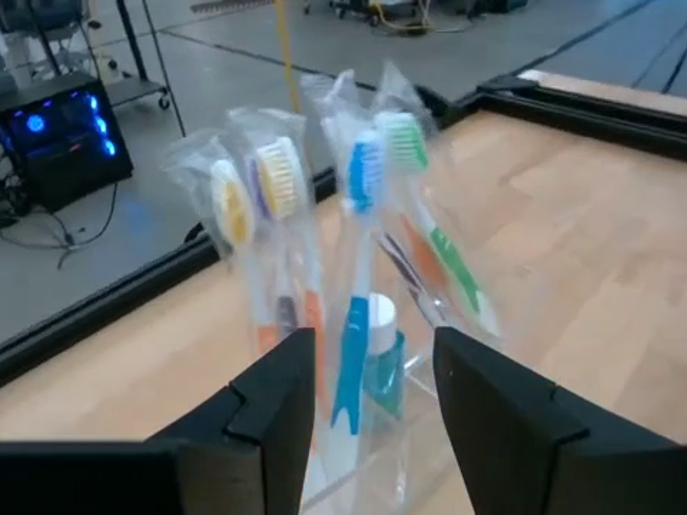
The spot at x=67, y=271 appears at a camera distance of 1.73 metres.
The distance from the camera to the spot at x=603, y=53 is 3.23 metres.
The spot at x=231, y=106 and the spot at x=13, y=83 differ in depth, and the closer of them is the spot at x=13, y=83.
The range from the camera to the spot at x=647, y=454 is 0.04 metres.
Ranking the spot at x=601, y=332 and the spot at x=26, y=208 by depth, the farther comes out as the spot at x=26, y=208.
The vector from the spot at x=26, y=208 to the spot at x=231, y=106 has a length of 1.33 metres.
